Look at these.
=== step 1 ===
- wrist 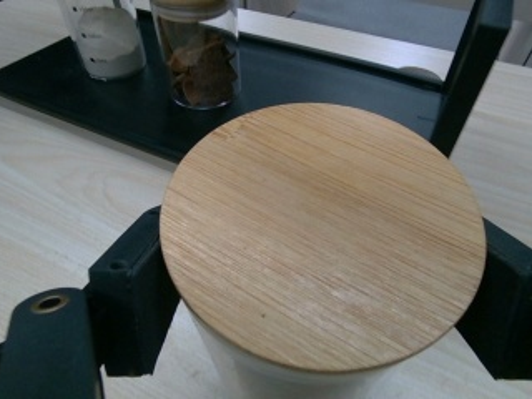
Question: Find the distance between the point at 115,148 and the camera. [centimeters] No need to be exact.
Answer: In camera coordinates, the point at 115,148 has a depth of 29 centimeters.

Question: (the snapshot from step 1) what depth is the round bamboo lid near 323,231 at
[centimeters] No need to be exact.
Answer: The range from the camera to the round bamboo lid near 323,231 is 6 centimeters.

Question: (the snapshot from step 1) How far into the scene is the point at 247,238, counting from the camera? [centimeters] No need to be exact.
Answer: From the lens, the point at 247,238 is about 6 centimeters away.

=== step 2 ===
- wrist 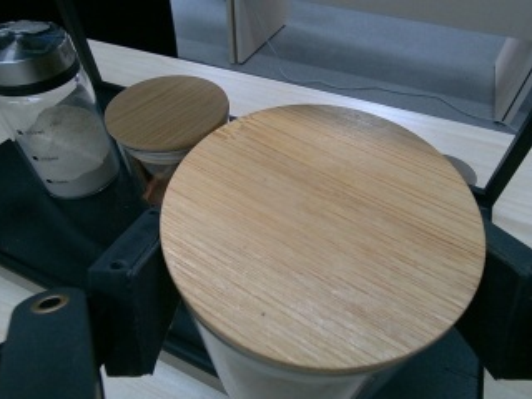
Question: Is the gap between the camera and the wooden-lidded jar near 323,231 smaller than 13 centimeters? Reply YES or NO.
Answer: YES

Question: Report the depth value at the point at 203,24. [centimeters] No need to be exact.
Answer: Seen from the camera, the point at 203,24 lies at a depth of 205 centimeters.

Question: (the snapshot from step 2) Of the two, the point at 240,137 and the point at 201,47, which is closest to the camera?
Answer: Of the point at 240,137 and the point at 201,47, the lower depth value goes to the point at 240,137.

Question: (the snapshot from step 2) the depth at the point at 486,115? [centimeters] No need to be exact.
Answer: Seen from the camera, the point at 486,115 lies at a depth of 152 centimeters.

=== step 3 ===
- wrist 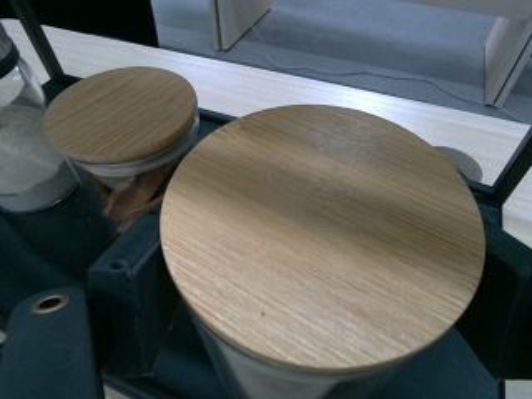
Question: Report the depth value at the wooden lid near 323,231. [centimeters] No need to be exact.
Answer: The range from the camera to the wooden lid near 323,231 is 6 centimeters.

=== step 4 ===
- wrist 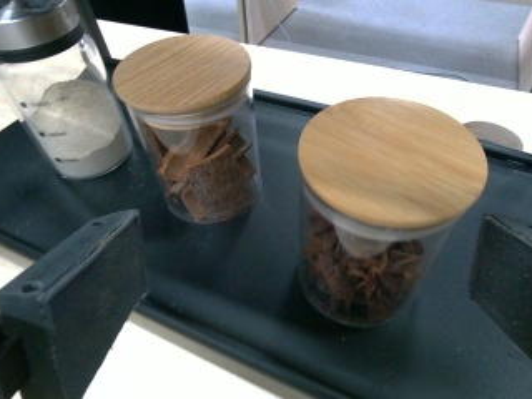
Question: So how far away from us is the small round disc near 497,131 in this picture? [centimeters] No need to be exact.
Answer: Judging by eye, the small round disc near 497,131 is 29 centimeters from the camera.

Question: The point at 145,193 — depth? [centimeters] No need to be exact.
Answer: The point at 145,193 appears at a camera distance of 24 centimeters.

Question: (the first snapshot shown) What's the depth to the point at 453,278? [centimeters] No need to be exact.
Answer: The z-distance from the camera to the point at 453,278 is 6 centimeters.

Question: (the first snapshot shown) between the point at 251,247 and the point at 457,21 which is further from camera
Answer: Of the point at 251,247 and the point at 457,21, the one farther from the camera is the point at 457,21.

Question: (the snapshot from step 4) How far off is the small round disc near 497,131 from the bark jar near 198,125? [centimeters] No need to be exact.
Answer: The real-world distance between the bark jar near 198,125 and the small round disc near 497,131 is approximately 25 centimeters.

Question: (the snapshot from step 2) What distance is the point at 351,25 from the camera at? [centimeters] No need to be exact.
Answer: Seen from the camera, the point at 351,25 lies at a depth of 213 centimeters.

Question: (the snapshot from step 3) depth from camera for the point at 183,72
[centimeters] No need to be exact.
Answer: Looking through the camera, the point at 183,72 is about 37 centimeters away.

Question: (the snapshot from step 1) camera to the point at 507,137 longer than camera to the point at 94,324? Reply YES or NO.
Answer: YES

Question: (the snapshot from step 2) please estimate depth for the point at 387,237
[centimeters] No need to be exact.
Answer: The camera sees the point at 387,237 at a depth of 6 centimeters.

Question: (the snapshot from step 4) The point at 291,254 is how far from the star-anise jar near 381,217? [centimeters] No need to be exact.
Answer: In the real scene, the star-anise jar near 381,217 and the point at 291,254 are separated by 10 centimeters, point to point.

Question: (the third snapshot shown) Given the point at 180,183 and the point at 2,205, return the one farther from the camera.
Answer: Depth comparison of the point at 180,183 and the point at 2,205: the farther is the point at 2,205.

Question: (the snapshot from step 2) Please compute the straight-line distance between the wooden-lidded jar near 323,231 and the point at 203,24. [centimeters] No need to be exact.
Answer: The wooden-lidded jar near 323,231 and the point at 203,24 sit about 225 centimeters from each other.

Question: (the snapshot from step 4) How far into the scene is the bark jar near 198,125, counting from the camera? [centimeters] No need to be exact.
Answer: Measured from the camera, the bark jar near 198,125 is 17 centimeters away.

